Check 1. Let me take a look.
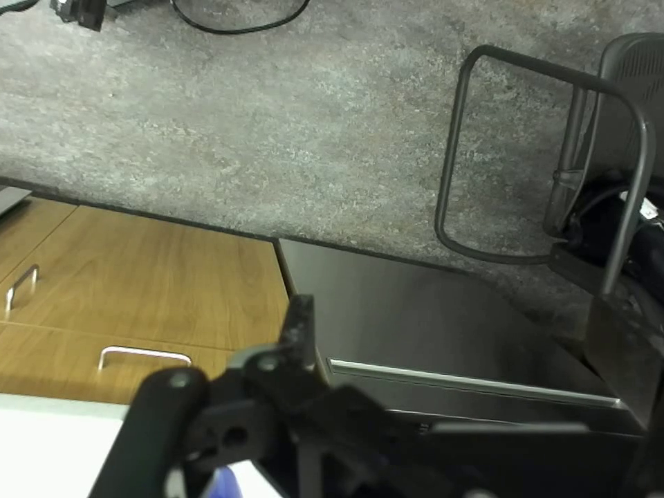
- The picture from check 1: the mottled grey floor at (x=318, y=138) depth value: 135 cm
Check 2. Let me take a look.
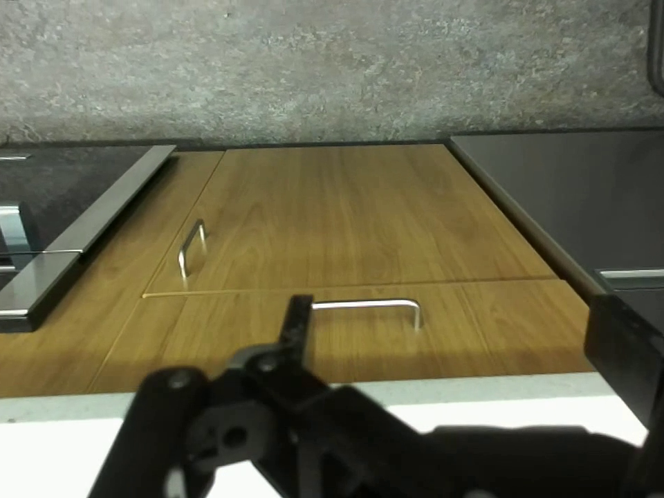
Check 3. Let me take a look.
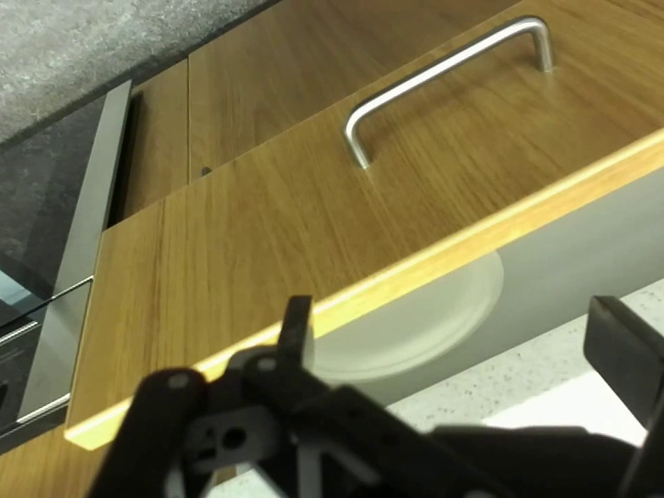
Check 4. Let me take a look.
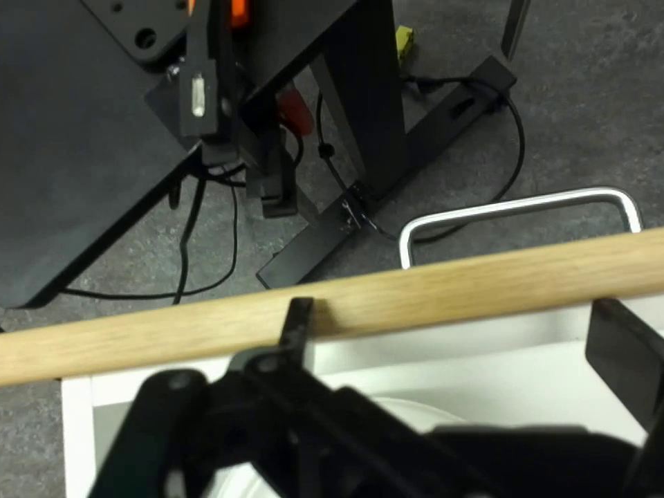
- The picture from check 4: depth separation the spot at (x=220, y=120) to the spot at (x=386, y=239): 80 cm
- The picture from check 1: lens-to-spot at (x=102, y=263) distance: 91 cm
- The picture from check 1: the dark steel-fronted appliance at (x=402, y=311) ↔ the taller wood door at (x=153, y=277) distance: 47 cm
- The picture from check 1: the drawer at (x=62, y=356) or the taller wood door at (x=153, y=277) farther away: the taller wood door
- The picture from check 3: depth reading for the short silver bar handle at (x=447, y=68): 23 cm
